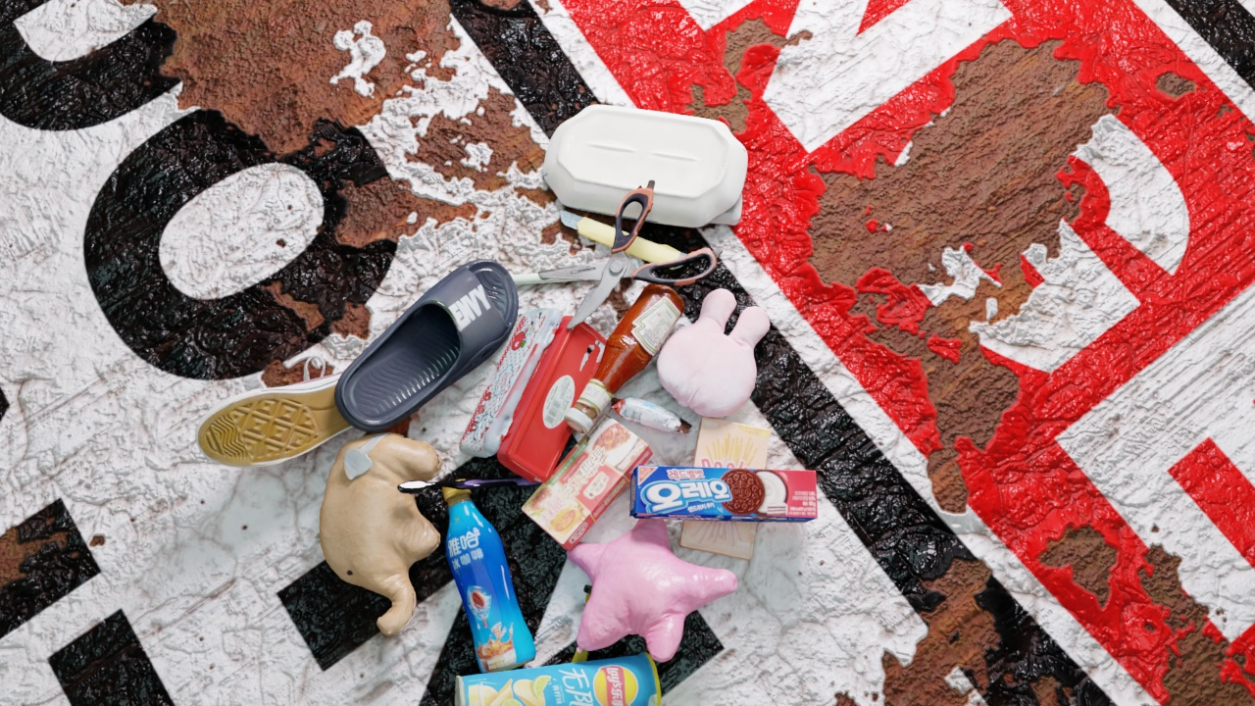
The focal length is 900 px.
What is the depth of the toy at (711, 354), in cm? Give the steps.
Opposite edges: (757, 305), (698, 414)
Actual span parallel to the image plane ≈ 15.1 cm
Span in the image = √((757 − 698)² + (414 − 305)²) = 124 px
Depth = focal length × actual span / span in the image = 900 × 15.1 / 124 = 109.6 cm
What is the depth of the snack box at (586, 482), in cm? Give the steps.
Opposite edges: (630, 430), (544, 530)
Actual span parallel to the image plane ≈ 15.5 cm
Span in the image = √((630 − 544)² + (530 − 430)²) = 132 px
Depth = focal length × actual span / span in the image = 900 × 15.5 / 132 = 105.7 cm
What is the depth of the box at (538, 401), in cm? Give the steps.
Opposite edges: (570, 316), (504, 465)
Actual span parallel to the image plane ≈ 19.7 cm
Span in the image = √((570 − 504)² + (465 − 316)²) = 163 px
Depth = focal length × actual span / span in the image = 900 × 19.7 / 163 = 108.8 cm
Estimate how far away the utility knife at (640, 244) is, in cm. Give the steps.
Opposite edges: (560, 216), (679, 258)
Actual span parallel to the image plane ≈ 16.2 cm
Span in the image = √((679 − 560)² + (258 − 216)²) = 126 px
Depth = focal length × actual span / span in the image = 900 × 16.2 / 126 = 115.7 cm
